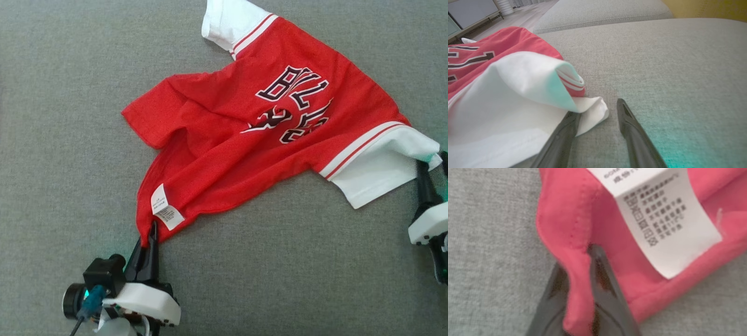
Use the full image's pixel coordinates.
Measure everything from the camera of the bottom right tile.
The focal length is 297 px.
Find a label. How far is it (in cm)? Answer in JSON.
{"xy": [653, 199], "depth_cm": 9.6}
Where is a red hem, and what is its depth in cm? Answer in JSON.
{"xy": [582, 283], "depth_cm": 8.0}
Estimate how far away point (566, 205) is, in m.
0.095
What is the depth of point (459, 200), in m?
0.104
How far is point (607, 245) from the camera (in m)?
0.102
